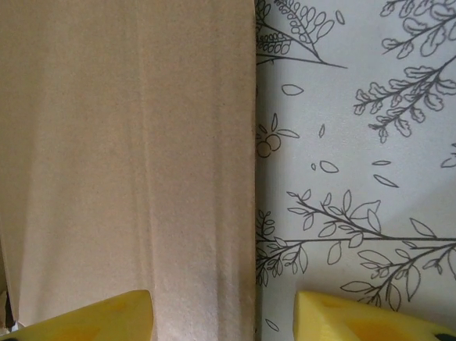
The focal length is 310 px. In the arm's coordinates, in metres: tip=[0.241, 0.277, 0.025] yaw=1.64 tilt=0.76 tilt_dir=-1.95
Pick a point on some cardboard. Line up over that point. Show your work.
Cardboard: pixel (117, 101)
Spot straight below the gripper: (242, 291)
Gap right in the picture ≈ -0.057 m
Gap up in the picture ≈ 0.066 m
Picture right, in the arm's axes = (cos(yaw), sin(yaw)) = (cos(1.64), sin(1.64)) = (-0.069, 0.998)
Picture up, in the arm's axes = (-sin(yaw), cos(yaw)) = (-0.998, -0.069)
Move = gap right * picture right + gap up * picture up = -0.057 * (-0.069, 0.998) + 0.066 * (-0.998, -0.069) = (-0.062, -0.061) m
New position = tip + move = (0.241, 0.277) + (-0.062, -0.061) = (0.179, 0.216) m
Distance to move = sqrt((-0.062)^2 + (-0.061)^2) = 0.087 m
Lined up before moving (within 0.02 m)? 0.087 >= 0.02, so no
